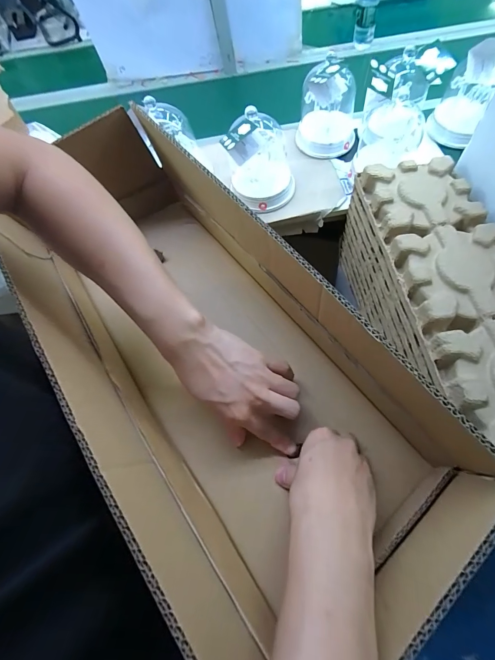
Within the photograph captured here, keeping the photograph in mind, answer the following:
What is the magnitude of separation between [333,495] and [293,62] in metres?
1.207

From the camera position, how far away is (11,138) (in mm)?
268

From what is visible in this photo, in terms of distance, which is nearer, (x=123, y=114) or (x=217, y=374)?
(x=217, y=374)

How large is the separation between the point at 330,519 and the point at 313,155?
2.537 feet

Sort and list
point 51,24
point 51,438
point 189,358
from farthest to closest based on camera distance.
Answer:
point 51,24 → point 189,358 → point 51,438

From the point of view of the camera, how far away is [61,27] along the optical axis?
1171mm

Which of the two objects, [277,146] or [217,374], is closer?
[217,374]

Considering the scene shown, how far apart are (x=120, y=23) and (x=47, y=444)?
3.884 ft

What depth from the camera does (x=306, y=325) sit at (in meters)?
0.406

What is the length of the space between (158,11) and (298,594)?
4.148 feet

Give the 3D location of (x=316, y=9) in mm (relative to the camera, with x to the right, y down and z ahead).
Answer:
(284, -1295, 1014)

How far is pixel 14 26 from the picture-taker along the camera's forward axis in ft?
3.788

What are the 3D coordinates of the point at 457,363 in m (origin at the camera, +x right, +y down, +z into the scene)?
(0.291, 0.041, 0.406)

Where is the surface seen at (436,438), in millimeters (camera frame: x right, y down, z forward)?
(179, 95, 290)

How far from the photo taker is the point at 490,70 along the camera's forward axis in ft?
1.694

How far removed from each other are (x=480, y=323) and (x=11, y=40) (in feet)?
6.131

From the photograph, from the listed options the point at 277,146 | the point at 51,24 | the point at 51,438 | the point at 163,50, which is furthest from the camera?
the point at 51,24

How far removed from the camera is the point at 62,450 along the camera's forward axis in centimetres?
25.7

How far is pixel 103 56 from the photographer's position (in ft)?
3.008

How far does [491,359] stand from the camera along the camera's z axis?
391mm

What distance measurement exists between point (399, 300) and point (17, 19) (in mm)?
1818

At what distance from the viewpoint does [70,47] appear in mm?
1149
